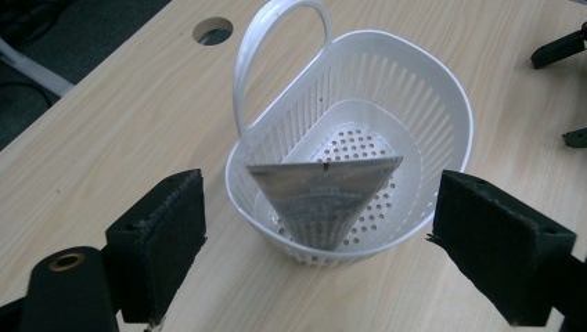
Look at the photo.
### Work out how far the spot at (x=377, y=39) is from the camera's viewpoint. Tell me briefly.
It's roughly 21.2 cm from the lens.

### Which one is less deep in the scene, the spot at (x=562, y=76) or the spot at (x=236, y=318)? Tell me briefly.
Should be the spot at (x=236, y=318).

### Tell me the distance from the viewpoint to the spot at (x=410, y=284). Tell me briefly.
23.3 cm from the camera.

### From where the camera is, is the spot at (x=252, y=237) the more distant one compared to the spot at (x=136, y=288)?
Yep.

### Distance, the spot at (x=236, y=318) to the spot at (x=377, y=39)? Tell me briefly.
Estimated: 23.1 cm.

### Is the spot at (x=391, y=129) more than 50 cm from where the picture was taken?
Nope.

